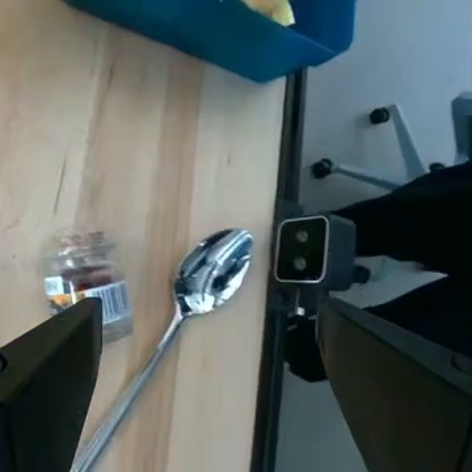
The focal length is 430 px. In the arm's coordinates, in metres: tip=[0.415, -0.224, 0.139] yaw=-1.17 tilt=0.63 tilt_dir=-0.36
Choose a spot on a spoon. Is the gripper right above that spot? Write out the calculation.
Spoon: pixel (198, 291)
Going straight down, the gripper lands at: (76, 296)
Offset right in the image ≈ 0.072 m
Offset up in the image ≈ 0.002 m
Image right, in the arm's axes = (cos(yaw), sin(yaw)) = (cos(-1.17), sin(-1.17)) = (0.390, -0.921)
Image up, in the arm's axes = (-sin(yaw), cos(yaw)) = (0.921, 0.390)
Move = offset right · image right + offset up · image up = 0.072 · (0.390, -0.921) + 0.002 · (0.921, 0.390) = (0.030, -0.066) m
New position = tip + move = (0.415, -0.224) + (0.030, -0.066) = (0.445, -0.290) m
Distance to move = √(0.030² + (-0.066)²) = 0.072 m
Lined up (within 0.02 m)? 0.072 ≥ 0.02, so no
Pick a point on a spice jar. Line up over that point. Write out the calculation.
Spice jar: pixel (88, 278)
Going straight down, the gripper lands at: (76, 296)
Offset right in the image ≈ -0.002 m
Offset up in the image ≈ 0.010 m
Image right, in the arm's axes = (cos(yaw), sin(yaw)) = (cos(-1.17), sin(-1.17)) = (0.390, -0.921)
Image up, in the arm's axes = (-sin(yaw), cos(yaw)) = (0.921, 0.390)
Move = offset right · image right + offset up · image up = -0.002 · (0.390, -0.921) + 0.010 · (0.921, 0.390) = (0.008, 0.006) m
New position = tip + move = (0.415, -0.224) + (0.008, 0.006) = (0.423, -0.218) m
Distance to move = √(0.008² + 0.006²) = 0.010 m
Lined up before moving (within 0.02 m)? 0.010 < 0.02, so yes
